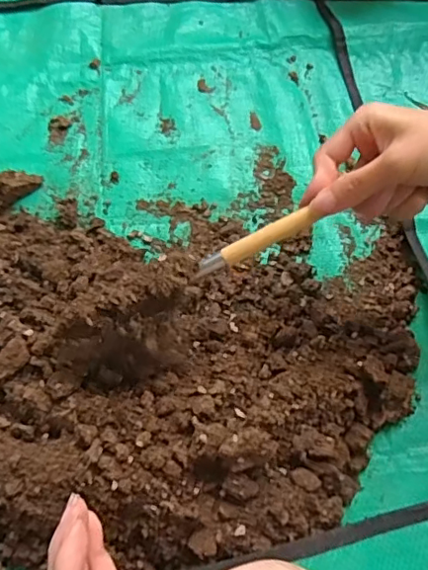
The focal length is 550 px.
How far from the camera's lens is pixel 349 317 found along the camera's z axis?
43.2cm

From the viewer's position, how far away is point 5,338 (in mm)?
393

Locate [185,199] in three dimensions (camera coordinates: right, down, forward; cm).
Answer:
(-2.5, -7.5, 46.9)

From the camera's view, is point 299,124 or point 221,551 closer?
point 221,551

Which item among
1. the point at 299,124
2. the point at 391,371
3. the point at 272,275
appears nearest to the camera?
the point at 391,371

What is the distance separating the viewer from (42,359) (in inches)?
15.01

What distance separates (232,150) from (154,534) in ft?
1.00

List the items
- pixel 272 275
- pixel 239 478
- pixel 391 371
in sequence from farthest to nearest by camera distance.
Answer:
pixel 272 275 → pixel 391 371 → pixel 239 478

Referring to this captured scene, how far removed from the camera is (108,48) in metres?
0.52

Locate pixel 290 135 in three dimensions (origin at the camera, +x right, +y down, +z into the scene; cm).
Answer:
(7.0, -13.7, 49.1)

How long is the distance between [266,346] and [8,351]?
0.585ft

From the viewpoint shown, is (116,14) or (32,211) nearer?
(32,211)

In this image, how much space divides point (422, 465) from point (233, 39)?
40.7 cm

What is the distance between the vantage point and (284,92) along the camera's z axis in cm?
50.7

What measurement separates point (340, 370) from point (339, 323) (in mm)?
51

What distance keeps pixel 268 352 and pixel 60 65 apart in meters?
0.34

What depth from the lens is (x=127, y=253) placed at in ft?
1.45

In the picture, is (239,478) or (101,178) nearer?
(239,478)

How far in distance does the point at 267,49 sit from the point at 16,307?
0.34 m

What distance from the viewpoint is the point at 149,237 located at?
45.7 centimetres

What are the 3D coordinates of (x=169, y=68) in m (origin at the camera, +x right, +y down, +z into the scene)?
(-0.043, -0.211, 0.514)

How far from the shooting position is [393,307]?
427mm

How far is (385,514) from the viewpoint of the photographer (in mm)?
386
